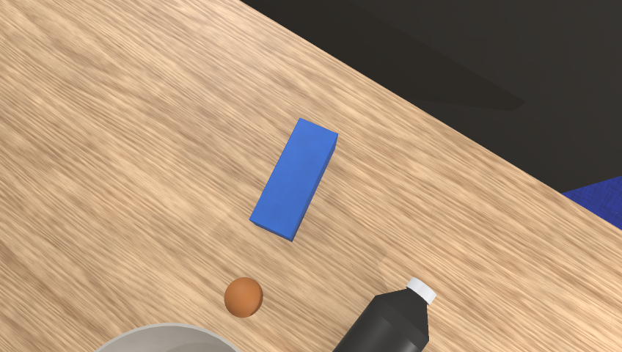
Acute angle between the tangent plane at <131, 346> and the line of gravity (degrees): 35
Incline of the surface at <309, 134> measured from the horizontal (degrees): 0
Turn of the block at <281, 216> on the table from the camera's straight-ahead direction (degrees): 23
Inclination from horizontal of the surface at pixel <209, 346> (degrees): 53
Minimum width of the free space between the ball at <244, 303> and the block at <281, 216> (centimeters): 5.7
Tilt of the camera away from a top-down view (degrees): 15
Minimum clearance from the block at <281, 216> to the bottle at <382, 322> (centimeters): 10.9
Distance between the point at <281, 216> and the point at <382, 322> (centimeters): 14.8
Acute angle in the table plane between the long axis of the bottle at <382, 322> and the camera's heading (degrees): 40
